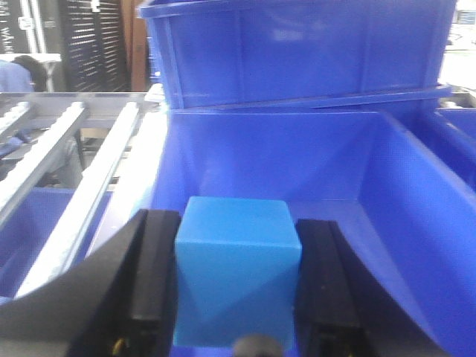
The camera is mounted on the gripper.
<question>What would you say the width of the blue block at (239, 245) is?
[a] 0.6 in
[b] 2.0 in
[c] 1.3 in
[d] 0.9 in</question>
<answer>c</answer>
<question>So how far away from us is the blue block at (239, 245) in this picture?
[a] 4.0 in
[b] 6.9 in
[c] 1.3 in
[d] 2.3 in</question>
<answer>a</answer>
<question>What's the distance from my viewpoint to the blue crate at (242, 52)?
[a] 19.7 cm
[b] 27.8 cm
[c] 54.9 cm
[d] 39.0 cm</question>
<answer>c</answer>
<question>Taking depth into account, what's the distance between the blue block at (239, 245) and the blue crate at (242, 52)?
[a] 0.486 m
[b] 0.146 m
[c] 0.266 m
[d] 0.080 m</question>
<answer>a</answer>
